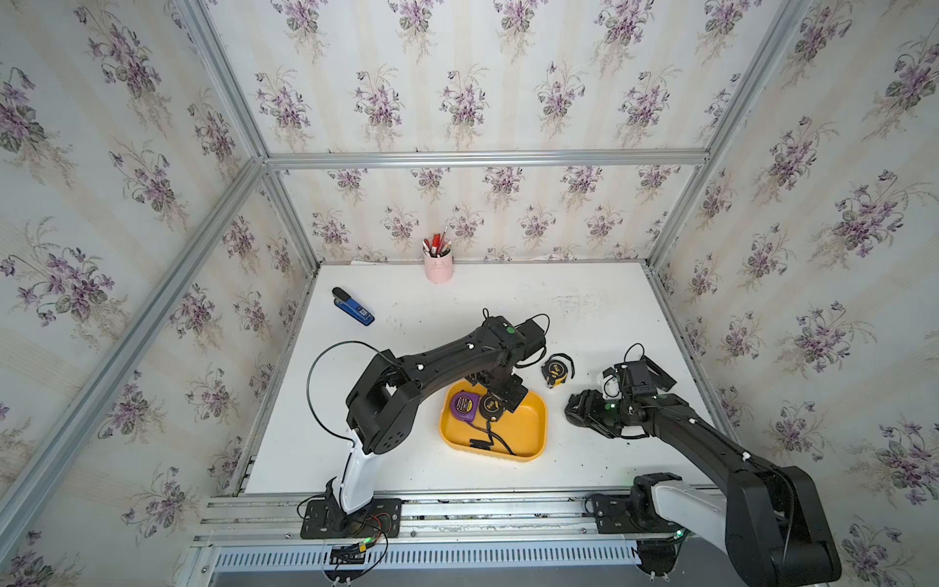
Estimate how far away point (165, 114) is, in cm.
67.3
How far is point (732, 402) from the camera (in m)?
0.93
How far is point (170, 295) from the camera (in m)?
0.64
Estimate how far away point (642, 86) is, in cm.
86.0
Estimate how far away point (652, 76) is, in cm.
84.4
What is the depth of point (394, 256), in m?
1.24
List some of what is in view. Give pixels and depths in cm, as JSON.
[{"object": "small yellow black tape measure", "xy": [554, 371], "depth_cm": 93.9}, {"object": "pink pen holder cup", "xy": [437, 270], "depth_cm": 112.1}, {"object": "red pens in cup", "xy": [436, 247], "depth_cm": 113.3}, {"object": "small circuit board with wires", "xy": [347, 553], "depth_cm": 72.8}, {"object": "blue black stapler", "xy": [343, 301], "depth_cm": 106.8}]
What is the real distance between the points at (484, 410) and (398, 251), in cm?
62.9
